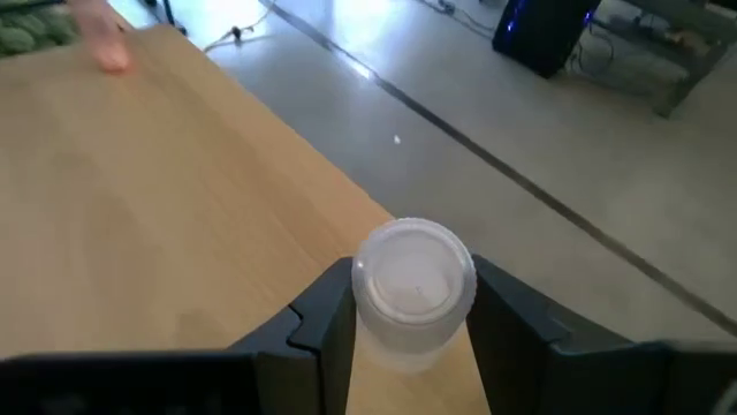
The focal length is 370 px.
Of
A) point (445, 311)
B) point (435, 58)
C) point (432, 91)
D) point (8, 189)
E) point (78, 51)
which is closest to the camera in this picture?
point (445, 311)

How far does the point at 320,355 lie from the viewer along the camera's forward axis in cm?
6.1

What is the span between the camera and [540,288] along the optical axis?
1.41m

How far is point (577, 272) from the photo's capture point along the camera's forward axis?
1.48m

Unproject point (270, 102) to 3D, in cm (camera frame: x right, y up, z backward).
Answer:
(-52.8, 53.0, -186.5)

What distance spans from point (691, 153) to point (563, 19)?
1.08 meters

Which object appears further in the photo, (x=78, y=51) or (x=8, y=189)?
(x=78, y=51)

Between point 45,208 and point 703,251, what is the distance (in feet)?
7.21

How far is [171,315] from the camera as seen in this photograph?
17.9 cm

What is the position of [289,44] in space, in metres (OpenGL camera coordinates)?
(-0.514, 0.979, -2.225)

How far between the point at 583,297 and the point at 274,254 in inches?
59.06

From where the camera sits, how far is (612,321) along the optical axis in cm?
136.3

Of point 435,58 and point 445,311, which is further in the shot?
point 435,58

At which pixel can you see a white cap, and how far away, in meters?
[413, 277], 0.091 meters

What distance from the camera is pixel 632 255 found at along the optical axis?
1582 millimetres

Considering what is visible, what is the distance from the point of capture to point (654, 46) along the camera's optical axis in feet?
8.05

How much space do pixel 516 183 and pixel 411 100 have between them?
2.380 ft

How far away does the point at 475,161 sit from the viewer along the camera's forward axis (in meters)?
1.81
